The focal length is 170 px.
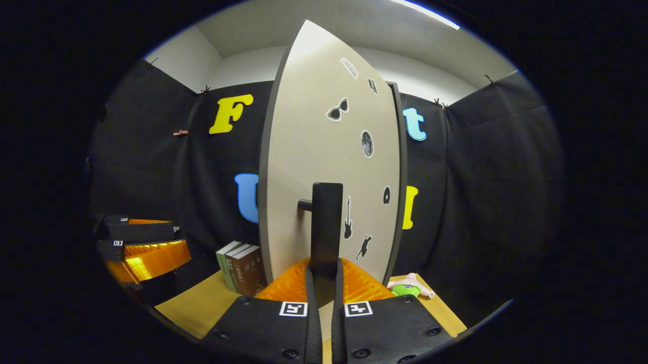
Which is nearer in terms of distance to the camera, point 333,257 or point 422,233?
point 333,257

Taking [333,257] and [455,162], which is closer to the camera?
[333,257]

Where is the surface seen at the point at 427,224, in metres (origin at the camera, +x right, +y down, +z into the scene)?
(0.667, 0.309, 0.856)

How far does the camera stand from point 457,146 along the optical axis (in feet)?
2.542

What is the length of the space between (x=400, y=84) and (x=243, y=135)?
3.712 feet

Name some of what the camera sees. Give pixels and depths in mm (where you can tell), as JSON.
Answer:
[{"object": "black cloth wall", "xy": [486, 192]}, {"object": "tabletop", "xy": [190, 310]}, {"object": "green-and-pink plush toy", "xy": [408, 286], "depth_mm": 471}]

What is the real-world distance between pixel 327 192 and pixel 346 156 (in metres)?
0.104

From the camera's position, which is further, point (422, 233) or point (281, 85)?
point (422, 233)

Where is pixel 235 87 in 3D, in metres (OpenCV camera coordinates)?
(-0.562, -0.683, 0.749)

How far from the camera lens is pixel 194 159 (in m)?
0.693

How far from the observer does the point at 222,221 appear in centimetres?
67.9

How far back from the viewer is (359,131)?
9.17 inches

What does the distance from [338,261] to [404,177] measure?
31.0 centimetres

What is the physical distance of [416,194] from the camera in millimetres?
850

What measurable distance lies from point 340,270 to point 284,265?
0.185ft

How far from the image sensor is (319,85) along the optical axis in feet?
0.553

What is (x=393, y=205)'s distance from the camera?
1.117 feet

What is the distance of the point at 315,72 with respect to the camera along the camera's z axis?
0.540ft
